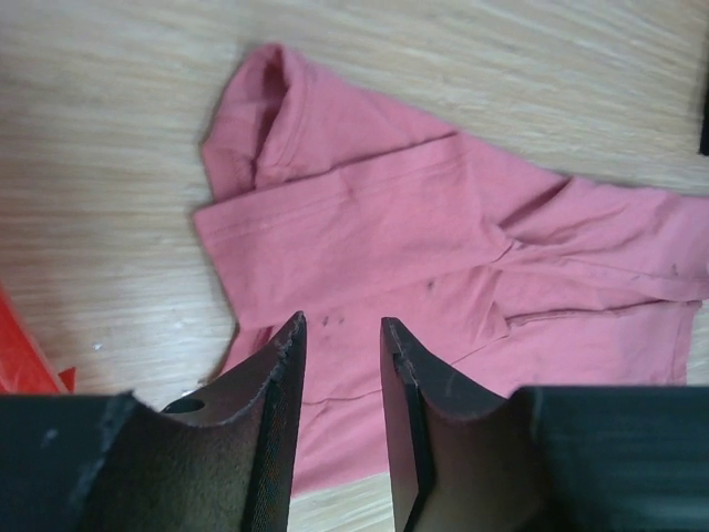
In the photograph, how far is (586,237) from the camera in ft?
1.315

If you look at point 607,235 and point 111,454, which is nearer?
point 111,454

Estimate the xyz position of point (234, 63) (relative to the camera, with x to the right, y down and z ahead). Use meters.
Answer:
(-0.068, -0.114, 0.241)

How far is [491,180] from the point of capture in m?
0.342

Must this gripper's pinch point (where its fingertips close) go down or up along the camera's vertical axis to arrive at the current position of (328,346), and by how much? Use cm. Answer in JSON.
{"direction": "down", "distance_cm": 3.6}

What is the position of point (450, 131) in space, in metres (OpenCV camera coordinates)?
(0.068, -0.099, 0.313)

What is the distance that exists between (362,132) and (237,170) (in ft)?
0.285

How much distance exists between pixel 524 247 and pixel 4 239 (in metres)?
0.338

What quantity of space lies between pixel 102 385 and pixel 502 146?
0.327 meters

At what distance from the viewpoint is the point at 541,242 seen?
1.211 ft

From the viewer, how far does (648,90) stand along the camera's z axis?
0.441 m

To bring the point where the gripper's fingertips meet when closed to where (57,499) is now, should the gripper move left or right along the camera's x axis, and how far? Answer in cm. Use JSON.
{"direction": "left", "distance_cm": 1.6}

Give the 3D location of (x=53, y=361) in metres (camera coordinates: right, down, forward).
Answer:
(-0.156, 0.048, 0.222)

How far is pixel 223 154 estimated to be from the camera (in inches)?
9.60

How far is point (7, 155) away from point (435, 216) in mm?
249

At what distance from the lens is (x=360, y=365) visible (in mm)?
319

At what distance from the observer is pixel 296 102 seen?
0.810 ft

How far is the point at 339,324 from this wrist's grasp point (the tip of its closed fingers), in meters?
0.157

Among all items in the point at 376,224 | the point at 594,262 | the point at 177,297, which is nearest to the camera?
the point at 177,297

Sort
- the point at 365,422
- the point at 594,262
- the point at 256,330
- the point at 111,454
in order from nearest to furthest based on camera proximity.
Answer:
the point at 111,454 → the point at 256,330 → the point at 365,422 → the point at 594,262

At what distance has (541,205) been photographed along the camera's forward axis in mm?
365

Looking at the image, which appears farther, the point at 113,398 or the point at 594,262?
the point at 594,262

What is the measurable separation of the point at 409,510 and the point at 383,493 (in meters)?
0.307

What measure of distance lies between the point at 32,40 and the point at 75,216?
0.264 ft

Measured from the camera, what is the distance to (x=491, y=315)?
1.217 ft

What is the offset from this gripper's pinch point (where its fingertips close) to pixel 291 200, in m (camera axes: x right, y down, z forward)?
(-0.035, -0.059, 0.113)

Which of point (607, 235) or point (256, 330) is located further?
point (607, 235)
